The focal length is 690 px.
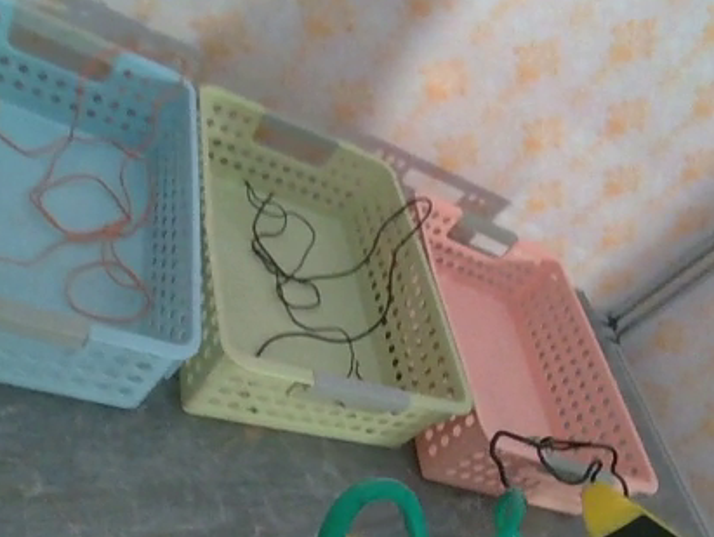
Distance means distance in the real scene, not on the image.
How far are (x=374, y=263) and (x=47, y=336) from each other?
0.370 metres

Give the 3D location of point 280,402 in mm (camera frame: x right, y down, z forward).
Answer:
(-52, 91, 459)

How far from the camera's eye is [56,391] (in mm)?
400

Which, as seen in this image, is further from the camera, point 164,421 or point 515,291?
point 515,291

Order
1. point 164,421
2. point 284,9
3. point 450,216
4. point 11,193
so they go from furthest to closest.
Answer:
point 450,216 → point 284,9 → point 11,193 → point 164,421

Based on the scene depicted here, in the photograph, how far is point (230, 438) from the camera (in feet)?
1.518

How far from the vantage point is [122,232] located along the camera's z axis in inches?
20.71

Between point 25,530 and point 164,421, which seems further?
point 164,421

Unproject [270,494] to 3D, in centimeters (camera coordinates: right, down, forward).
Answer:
(-5.9, 15.4, 45.2)

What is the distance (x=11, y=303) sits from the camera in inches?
13.11

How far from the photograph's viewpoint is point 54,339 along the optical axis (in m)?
0.343

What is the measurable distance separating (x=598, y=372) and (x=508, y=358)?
9.6 cm

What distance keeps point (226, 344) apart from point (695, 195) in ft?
2.339

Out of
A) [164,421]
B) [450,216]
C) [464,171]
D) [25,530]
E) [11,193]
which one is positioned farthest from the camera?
[464,171]

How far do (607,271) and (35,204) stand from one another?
757mm

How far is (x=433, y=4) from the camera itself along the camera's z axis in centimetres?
64.8

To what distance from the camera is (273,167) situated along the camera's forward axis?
0.655m

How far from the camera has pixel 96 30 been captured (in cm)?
60.5

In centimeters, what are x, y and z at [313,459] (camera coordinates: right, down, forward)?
(-3.2, 14.1, 49.5)

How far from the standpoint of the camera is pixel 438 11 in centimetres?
65.4

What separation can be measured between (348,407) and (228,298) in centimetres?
14.2

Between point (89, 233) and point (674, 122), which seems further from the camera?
point (674, 122)

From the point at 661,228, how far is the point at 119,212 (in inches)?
27.70
